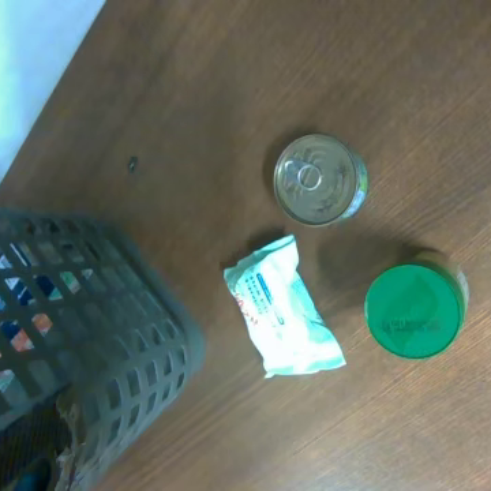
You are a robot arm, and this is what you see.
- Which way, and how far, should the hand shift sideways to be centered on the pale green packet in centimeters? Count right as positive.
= -1.8
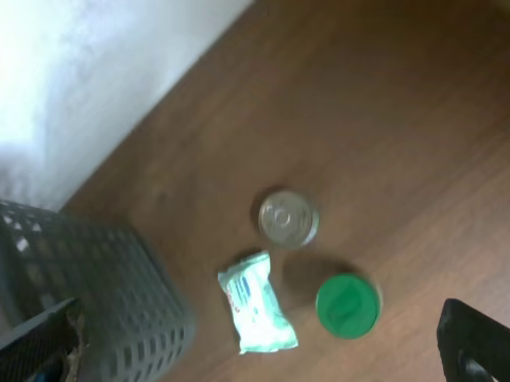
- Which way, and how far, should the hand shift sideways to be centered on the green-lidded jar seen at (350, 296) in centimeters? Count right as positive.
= +8.7
